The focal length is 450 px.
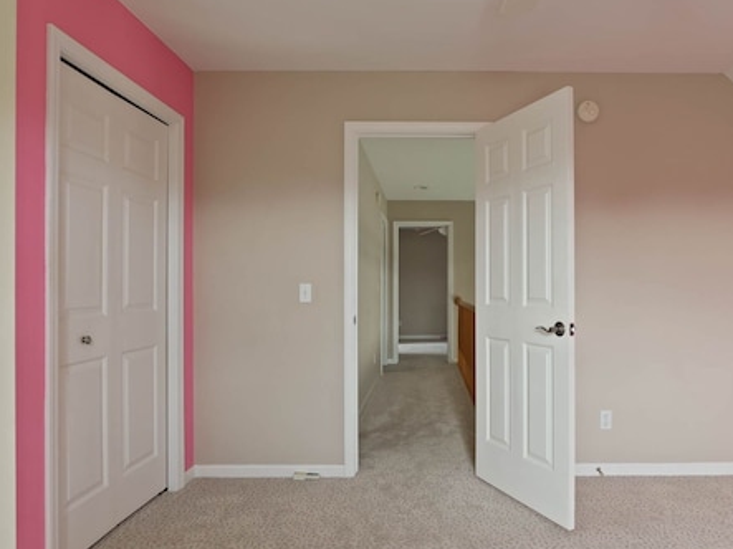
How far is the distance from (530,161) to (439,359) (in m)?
4.91

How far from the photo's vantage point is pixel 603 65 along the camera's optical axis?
2427 mm

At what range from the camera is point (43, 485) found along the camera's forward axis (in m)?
1.74

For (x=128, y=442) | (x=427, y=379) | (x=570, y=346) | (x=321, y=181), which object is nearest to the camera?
(x=570, y=346)

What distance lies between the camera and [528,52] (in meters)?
2.35

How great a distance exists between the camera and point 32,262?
171 cm

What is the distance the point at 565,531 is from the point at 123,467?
6.79 ft

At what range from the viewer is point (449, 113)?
104 inches

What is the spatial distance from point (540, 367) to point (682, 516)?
3.21 ft

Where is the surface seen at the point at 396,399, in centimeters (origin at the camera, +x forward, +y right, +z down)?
(443, 32, 124)

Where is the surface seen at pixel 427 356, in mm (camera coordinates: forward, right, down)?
(7111, 1027, 1322)

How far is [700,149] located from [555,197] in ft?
3.97

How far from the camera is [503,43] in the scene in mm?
2277

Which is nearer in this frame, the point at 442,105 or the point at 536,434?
the point at 536,434

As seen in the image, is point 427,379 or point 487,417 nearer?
point 487,417

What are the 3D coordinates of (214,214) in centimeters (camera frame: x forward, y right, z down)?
(280, -87, -35)

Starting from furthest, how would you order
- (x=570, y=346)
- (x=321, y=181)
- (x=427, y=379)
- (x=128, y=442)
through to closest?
(x=427, y=379), (x=321, y=181), (x=128, y=442), (x=570, y=346)

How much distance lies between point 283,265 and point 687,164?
2476mm

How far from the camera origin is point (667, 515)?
198cm

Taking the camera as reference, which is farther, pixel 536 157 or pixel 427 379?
pixel 427 379

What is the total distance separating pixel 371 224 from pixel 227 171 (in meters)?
2.29

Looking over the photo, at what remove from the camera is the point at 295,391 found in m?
2.72

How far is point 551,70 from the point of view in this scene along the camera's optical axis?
2526 millimetres
